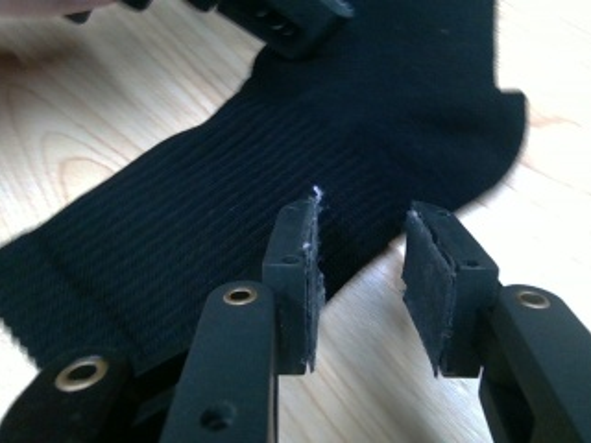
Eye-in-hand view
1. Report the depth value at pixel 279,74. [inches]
Pixel 279,74 sits about 5.6in away.
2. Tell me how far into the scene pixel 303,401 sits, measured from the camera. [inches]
It's roughly 3.8in from the lens.
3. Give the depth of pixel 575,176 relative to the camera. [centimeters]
Roughly 11.6cm from the viewpoint.
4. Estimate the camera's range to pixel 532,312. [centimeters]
I'd say 6.1cm.
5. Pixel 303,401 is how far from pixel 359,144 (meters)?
My estimate is 0.071m.
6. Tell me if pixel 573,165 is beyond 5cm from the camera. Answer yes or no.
yes
